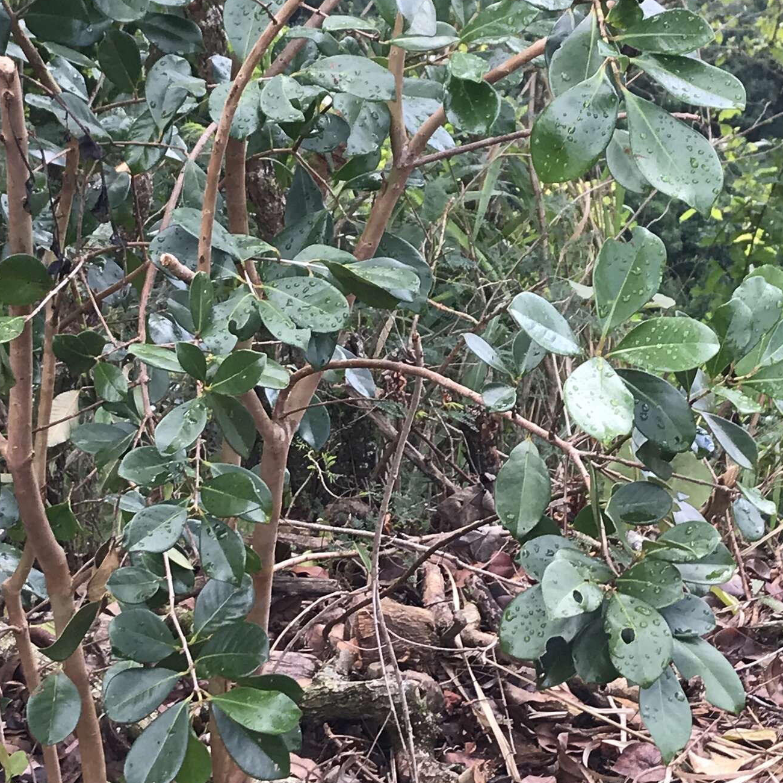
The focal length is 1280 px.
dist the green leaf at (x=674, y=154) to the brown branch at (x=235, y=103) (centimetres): 35
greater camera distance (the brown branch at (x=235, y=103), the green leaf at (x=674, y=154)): brown branch
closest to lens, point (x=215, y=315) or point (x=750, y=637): point (x=215, y=315)
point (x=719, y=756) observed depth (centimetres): 205
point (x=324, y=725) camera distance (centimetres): 192
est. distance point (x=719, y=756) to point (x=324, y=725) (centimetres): 65
